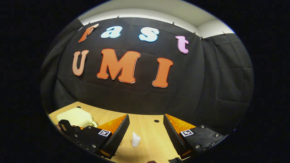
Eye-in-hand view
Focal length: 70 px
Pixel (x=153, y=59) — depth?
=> 0.593 meters.
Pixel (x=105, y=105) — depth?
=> 0.606 meters.
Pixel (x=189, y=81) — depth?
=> 0.671 meters.
